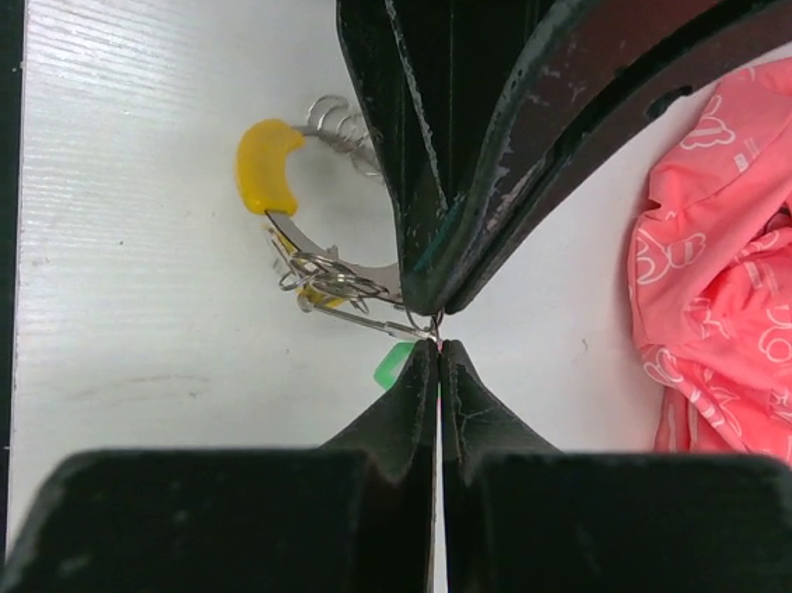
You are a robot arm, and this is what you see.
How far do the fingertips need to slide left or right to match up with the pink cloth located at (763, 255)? right: 9.4 in
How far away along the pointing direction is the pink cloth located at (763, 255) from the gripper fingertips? 7.6 in
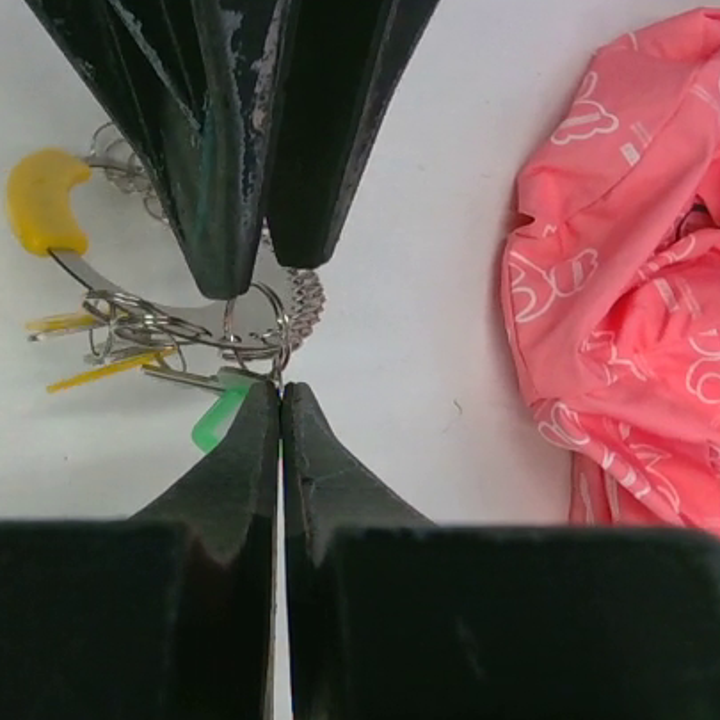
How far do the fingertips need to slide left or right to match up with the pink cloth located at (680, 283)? right: 8.3 in
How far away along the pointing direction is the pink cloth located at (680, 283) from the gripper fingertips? 6.5 in
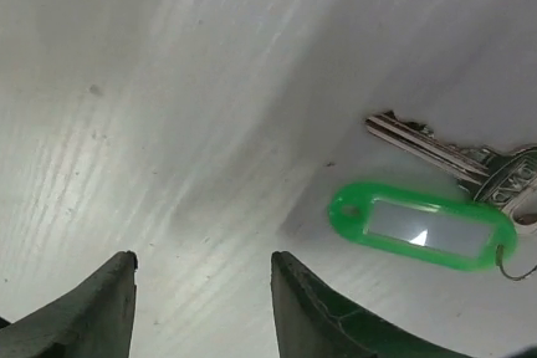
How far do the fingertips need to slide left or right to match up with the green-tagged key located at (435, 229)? right: 2.6 in
